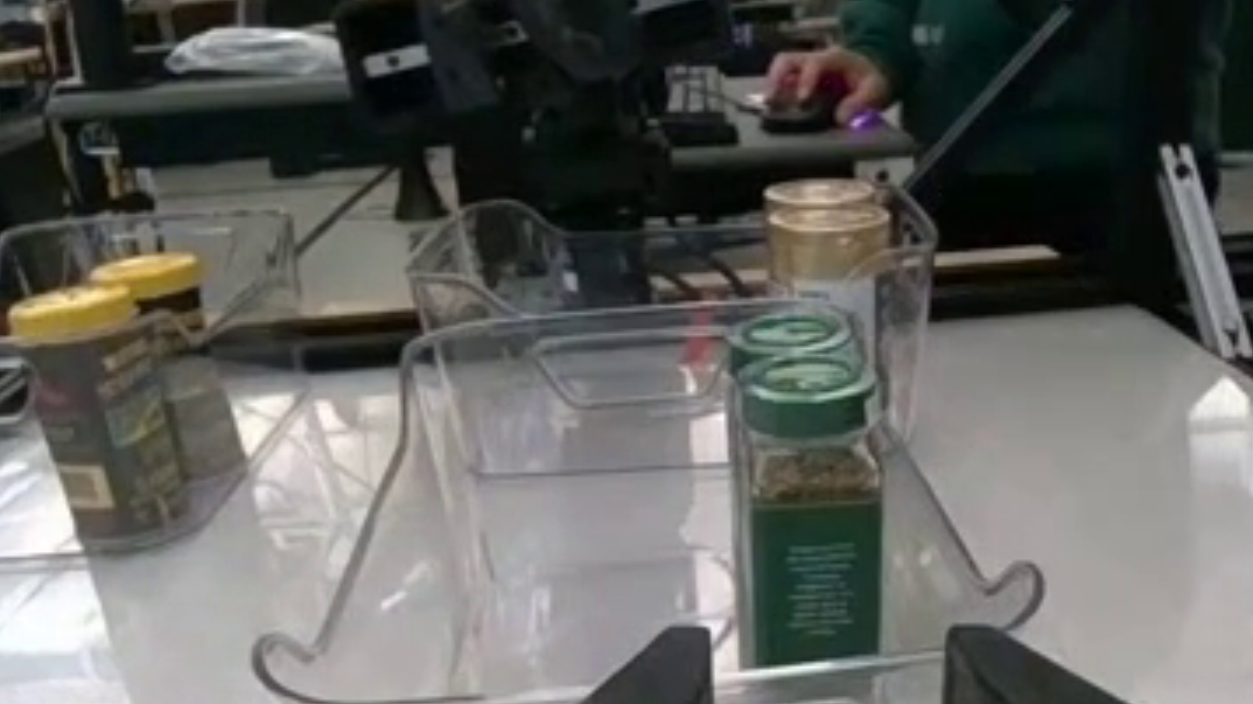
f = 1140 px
> How much length does the yellow-lidded spice jar at column 92, row 355 have? (in inches) Reply in plain English.
The maximum extent of the yellow-lidded spice jar at column 92, row 355 is roughly 4.5 in.
> What's the camera's distance to the yellow-lidded spice jar at column 92, row 355? (in inches) Reply in plain English.
The photo places the yellow-lidded spice jar at column 92, row 355 at a depth of 19.2 in.
